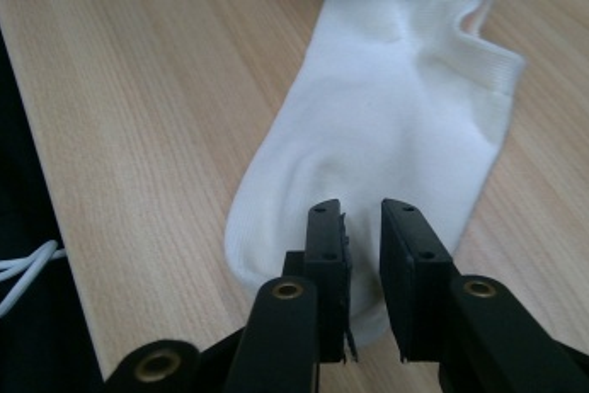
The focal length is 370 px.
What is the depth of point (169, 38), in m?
0.15
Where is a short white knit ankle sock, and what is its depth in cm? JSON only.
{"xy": [392, 123], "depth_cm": 11.6}
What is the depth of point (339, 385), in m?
0.11
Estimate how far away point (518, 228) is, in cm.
12.6
